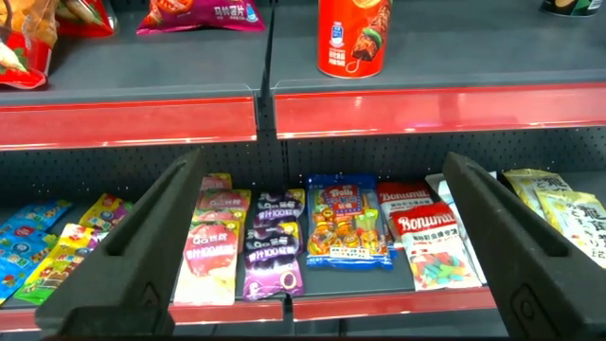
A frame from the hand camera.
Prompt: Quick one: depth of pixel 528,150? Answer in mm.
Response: 748 millimeters

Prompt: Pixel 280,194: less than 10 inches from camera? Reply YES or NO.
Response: NO

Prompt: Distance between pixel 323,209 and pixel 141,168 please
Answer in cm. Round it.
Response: 43 centimeters

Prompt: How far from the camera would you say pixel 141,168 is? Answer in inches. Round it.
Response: 28 inches

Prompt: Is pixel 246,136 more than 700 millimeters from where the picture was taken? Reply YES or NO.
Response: NO

